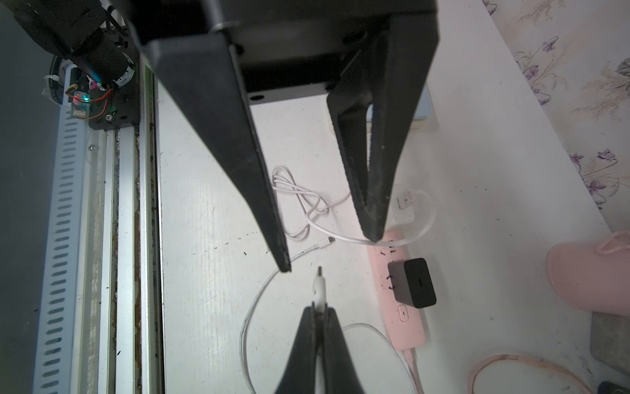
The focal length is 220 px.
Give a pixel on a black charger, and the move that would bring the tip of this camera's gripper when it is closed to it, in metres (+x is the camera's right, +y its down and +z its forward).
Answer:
(412, 282), offset (0.105, 0.039, 0.151)

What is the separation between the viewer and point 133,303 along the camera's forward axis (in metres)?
0.291

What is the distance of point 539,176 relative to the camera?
0.386 m

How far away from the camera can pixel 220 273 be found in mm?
309

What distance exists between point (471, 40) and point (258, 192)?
0.609 m

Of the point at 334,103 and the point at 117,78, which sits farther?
the point at 117,78

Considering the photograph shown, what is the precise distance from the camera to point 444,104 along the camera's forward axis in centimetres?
41.6

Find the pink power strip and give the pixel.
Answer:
(402, 307)

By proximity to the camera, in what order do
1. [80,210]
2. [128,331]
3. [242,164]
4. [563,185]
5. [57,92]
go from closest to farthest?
[242,164], [128,331], [80,210], [57,92], [563,185]

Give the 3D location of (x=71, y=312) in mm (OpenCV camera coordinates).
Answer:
(-314, 139, 281)

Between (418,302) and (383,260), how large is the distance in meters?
0.068

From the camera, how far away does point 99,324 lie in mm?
282

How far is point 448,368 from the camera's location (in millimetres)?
294

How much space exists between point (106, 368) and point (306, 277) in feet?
0.867

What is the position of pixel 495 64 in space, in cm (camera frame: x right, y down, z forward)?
(36.8, -25.1, 45.3)

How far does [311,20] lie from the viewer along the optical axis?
2.38 inches

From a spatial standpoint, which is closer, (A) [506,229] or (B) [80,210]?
(B) [80,210]

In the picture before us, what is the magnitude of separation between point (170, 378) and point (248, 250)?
6.56 inches

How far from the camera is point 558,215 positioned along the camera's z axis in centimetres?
36.7
